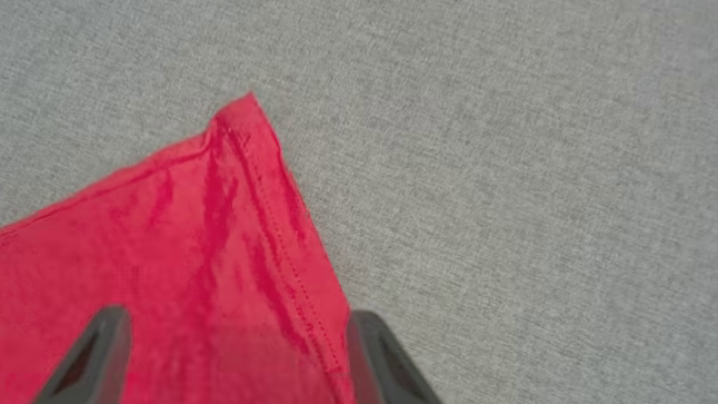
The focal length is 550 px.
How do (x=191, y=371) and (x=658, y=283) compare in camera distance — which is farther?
(x=658, y=283)

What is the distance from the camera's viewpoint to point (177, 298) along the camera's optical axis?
19.8 cm

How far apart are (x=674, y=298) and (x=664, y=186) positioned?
0.144 ft

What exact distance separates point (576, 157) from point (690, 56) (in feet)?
0.232

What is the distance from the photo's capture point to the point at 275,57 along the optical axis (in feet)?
0.780

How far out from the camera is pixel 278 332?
199 millimetres

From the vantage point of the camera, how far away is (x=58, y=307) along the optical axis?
7.57 inches

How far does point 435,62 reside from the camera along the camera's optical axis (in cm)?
24.8

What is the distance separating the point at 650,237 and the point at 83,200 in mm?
221

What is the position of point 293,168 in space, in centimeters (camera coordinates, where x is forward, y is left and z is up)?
(22.3, 2.6, 1.4)

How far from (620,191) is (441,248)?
73mm

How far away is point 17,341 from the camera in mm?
186

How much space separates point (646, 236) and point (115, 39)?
0.749 ft

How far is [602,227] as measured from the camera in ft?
0.775

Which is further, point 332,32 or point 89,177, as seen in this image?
point 332,32

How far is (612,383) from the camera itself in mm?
219

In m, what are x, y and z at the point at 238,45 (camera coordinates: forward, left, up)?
(0.237, 0.051, 0.067)

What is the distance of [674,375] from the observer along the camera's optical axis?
0.735 feet

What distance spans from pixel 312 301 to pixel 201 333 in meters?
0.044

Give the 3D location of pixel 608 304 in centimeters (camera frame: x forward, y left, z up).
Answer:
(22.8, -9.1, -3.9)

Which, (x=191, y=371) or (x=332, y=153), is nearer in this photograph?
(x=191, y=371)
